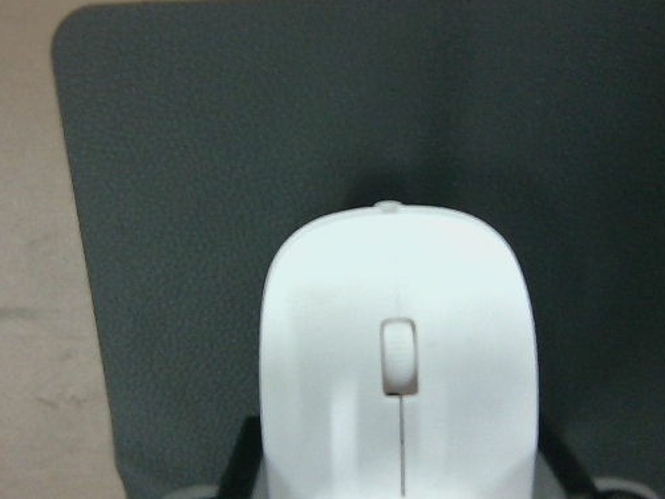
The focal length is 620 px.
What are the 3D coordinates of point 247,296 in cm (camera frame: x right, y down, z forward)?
(-2.1, 1.2, 15.8)

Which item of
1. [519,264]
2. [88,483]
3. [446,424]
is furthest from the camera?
[88,483]

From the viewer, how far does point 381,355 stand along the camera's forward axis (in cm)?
12.7

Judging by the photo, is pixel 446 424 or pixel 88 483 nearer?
pixel 446 424

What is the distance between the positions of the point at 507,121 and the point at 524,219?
2.5 cm

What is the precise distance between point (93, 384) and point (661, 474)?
0.157 metres

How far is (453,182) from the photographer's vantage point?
0.485 ft

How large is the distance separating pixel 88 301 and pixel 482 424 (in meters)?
0.101

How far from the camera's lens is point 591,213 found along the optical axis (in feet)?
0.490

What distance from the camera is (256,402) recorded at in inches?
6.55

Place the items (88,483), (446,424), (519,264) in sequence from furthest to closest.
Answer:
1. (88,483)
2. (519,264)
3. (446,424)

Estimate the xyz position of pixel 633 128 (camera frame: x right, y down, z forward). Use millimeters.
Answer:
(71, -29, 143)

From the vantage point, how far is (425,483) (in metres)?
0.132

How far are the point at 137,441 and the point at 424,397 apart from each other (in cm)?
8.6

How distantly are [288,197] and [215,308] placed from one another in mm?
35

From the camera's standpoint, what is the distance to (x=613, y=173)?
14.6 centimetres

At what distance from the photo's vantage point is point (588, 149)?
145 millimetres

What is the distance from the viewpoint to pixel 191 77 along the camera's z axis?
0.142 metres

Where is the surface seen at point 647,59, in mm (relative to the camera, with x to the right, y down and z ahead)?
(72, -44, 139)

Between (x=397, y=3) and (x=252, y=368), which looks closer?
(x=397, y=3)

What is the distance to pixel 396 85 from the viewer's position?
14.1 centimetres

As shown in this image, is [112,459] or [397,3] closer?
[397,3]
